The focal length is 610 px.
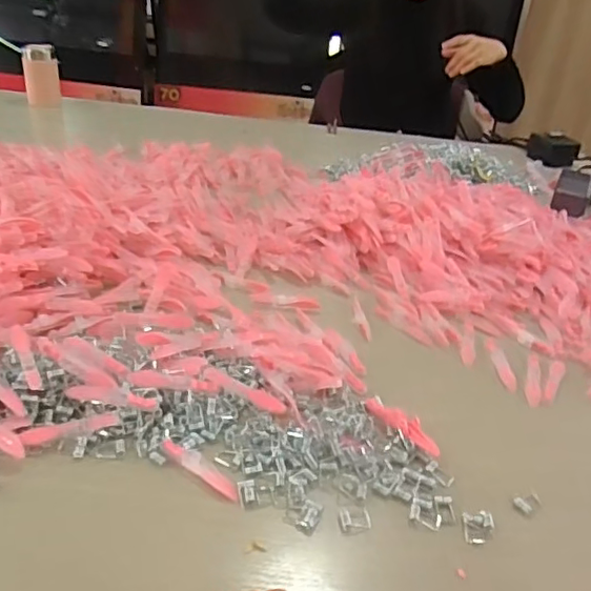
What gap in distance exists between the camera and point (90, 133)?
1.259 meters

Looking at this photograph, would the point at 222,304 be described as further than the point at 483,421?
Yes

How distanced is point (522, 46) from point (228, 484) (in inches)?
94.50

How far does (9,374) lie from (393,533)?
0.337 m

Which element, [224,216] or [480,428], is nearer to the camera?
[480,428]

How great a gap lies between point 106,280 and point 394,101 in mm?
1077

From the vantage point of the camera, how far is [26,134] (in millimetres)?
1246

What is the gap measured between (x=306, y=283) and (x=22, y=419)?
1.171 feet

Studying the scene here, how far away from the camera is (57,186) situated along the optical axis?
0.758 metres

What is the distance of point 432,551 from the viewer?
17.03 inches

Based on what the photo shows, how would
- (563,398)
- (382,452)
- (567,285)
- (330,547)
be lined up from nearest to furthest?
(330,547) → (382,452) → (563,398) → (567,285)

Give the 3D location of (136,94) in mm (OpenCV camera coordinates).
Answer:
(-518, -655, 1972)

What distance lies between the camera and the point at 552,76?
2.416 metres

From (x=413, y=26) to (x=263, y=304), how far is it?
3.346 feet

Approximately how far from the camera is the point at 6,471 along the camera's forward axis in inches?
18.30

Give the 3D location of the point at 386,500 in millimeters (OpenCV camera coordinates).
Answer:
(70, 157, 465)

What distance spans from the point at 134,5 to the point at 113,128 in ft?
2.682

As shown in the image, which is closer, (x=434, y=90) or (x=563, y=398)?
(x=563, y=398)

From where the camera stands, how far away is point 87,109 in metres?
1.288

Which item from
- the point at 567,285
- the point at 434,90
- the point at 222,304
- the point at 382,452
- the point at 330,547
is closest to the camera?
the point at 330,547

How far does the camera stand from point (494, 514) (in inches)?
18.30

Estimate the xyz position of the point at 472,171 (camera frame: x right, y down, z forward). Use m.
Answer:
(0.287, -0.200, 0.984)

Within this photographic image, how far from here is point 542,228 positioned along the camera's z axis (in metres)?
0.813
